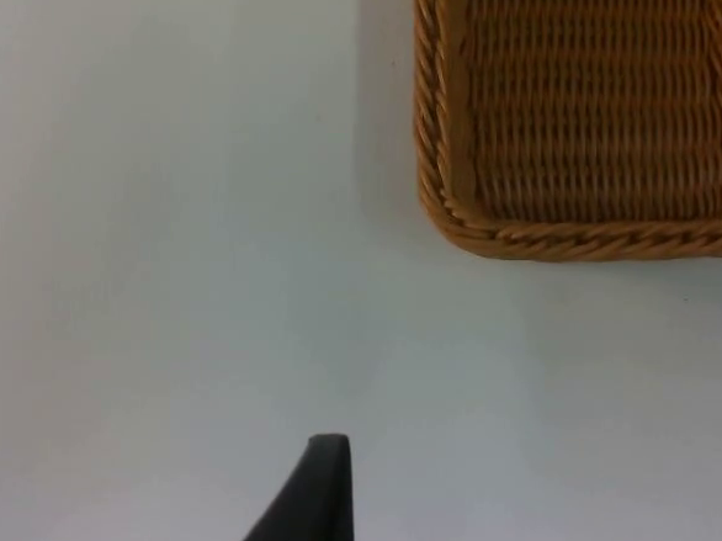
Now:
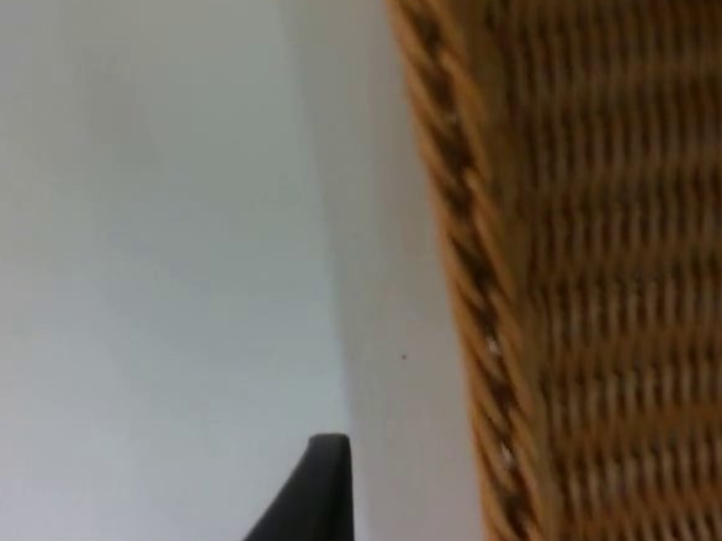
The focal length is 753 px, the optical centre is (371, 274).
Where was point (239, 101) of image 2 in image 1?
out of view
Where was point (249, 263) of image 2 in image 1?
[316, 4]
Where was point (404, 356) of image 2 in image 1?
[396, 64]
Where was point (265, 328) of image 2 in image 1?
[319, 36]
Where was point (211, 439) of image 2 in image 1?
[279, 84]
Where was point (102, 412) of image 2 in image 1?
[223, 58]
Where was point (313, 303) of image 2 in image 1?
[348, 29]
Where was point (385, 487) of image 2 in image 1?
[375, 129]
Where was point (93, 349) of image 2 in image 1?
[224, 28]
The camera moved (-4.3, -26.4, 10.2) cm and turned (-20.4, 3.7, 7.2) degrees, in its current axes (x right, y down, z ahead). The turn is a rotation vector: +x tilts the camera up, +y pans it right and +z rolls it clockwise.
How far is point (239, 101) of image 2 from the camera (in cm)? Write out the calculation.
In image 1: out of view, so can't triangulate
Estimated depth ≈ 22.3 cm
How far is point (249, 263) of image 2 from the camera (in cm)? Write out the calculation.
In image 1: (316, 4)
Lens distortion: small
Corrected for the turn = (316, 4) rotated by (20.4, -3.7, -7.2) degrees = (187, -349)
Shift in y = -349 - 263 = -612 px
Pixels from centre = -349 - 274 = -623 px
Depth = (focal length * move down - pixels from centre * move ahead) / shift = (753 * (-26.4) - (-623) * 10.2) / (-612) = (-19879.2 - (-6354.6)) / (-612) = -13524.6 / (-612) = 22.1 cm
